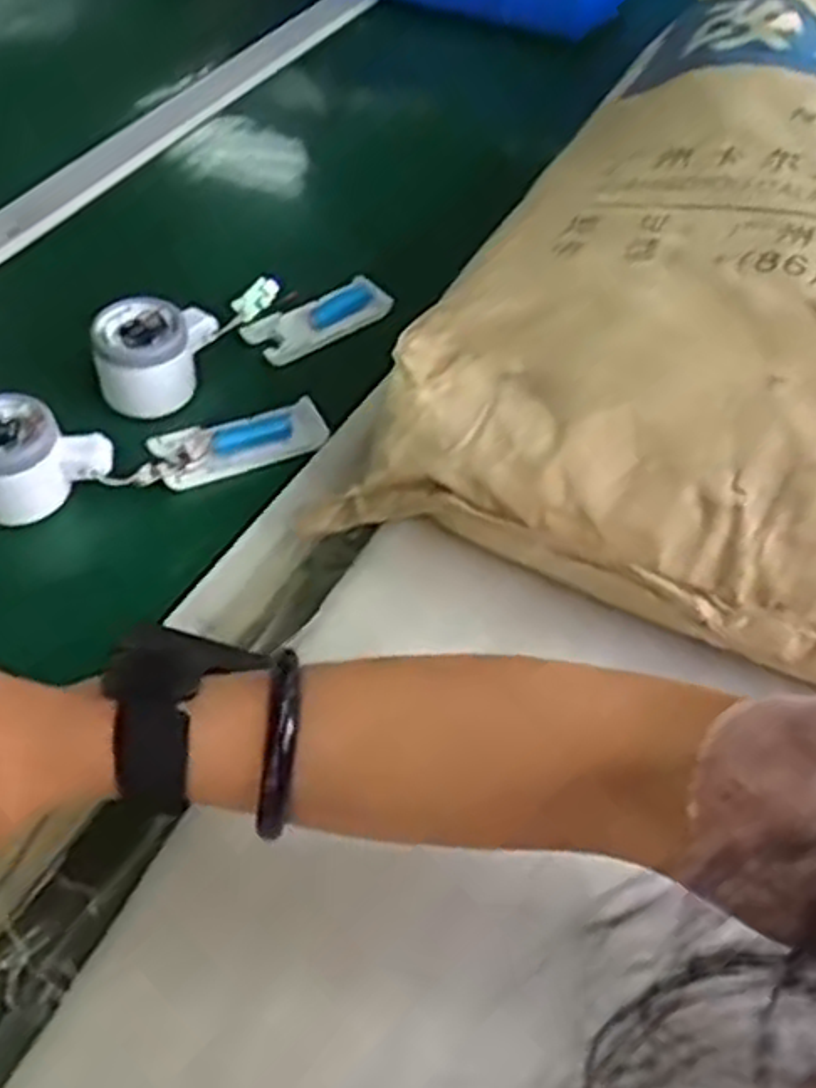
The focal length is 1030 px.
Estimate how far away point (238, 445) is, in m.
0.627
